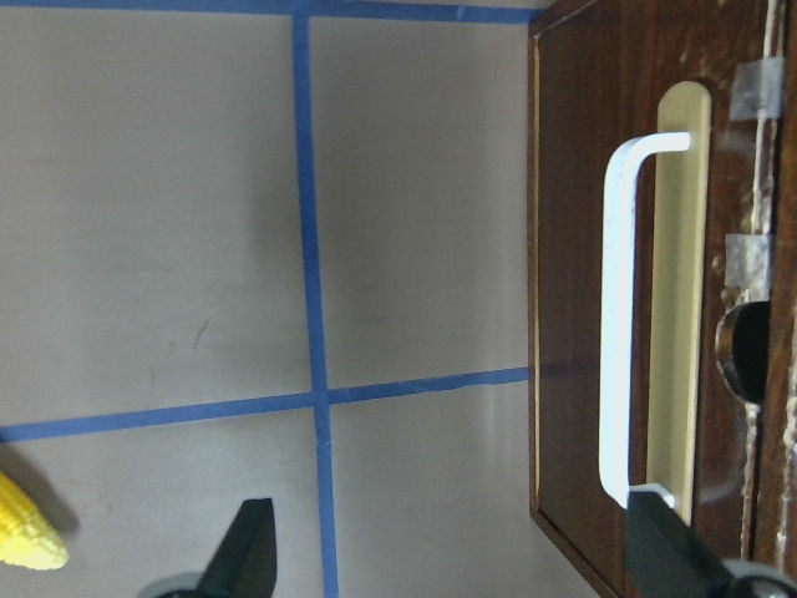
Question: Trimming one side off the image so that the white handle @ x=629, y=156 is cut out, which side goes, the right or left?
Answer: right

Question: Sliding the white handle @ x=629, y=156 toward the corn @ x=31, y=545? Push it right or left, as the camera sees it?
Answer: left

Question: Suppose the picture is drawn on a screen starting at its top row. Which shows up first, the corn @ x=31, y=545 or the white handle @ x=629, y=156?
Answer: the white handle

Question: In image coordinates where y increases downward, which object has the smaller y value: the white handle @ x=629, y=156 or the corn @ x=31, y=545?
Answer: the white handle

